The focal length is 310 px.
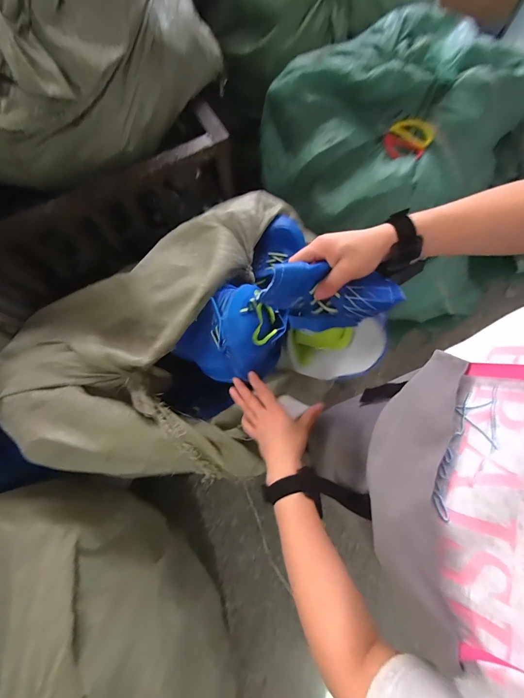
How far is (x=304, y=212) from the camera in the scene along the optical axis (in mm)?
854

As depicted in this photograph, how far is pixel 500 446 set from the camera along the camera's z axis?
197mm

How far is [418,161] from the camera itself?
2.534 ft

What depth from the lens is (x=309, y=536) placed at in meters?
0.35

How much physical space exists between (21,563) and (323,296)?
706 mm

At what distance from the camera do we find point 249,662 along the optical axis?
1.09 m

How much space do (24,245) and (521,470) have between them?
92.4cm

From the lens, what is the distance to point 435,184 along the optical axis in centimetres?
80.4

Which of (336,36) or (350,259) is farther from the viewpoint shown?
(336,36)

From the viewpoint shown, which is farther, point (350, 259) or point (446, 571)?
point (350, 259)

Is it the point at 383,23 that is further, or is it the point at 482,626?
the point at 383,23

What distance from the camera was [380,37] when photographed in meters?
0.79

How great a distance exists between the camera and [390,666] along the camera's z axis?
251 millimetres

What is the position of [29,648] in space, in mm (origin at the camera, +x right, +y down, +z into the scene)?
(-405, 522, 540)

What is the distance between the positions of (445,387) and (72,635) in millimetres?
777

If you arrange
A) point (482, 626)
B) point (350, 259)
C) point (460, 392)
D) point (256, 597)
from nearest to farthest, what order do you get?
point (482, 626) → point (460, 392) → point (350, 259) → point (256, 597)

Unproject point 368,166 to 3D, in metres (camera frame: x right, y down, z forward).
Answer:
(0.265, -0.454, 0.772)

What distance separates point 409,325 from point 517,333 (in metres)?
1.26

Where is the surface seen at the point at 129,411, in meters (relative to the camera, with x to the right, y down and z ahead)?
(-0.248, 0.118, 0.580)

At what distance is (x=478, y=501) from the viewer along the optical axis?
191 millimetres

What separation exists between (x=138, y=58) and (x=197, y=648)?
4.838 ft

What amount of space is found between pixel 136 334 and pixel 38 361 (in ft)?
0.59

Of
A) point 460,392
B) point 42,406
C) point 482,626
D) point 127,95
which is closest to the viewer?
point 482,626
